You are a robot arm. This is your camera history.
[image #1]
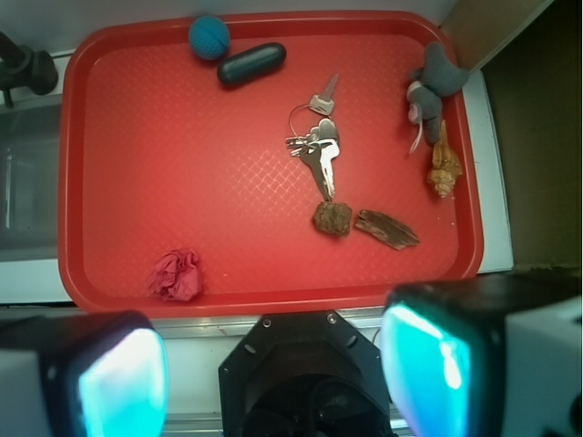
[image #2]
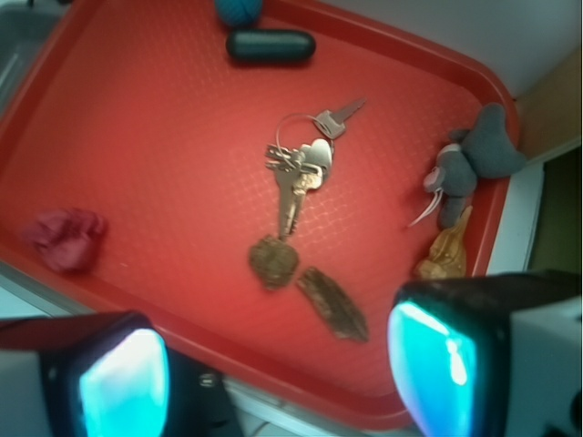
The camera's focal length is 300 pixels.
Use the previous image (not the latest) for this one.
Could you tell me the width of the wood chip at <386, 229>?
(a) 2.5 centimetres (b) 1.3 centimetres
a

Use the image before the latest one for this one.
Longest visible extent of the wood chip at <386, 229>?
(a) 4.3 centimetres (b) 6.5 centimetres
b

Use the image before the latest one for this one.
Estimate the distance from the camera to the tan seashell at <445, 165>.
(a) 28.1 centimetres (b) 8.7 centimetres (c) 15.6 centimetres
a

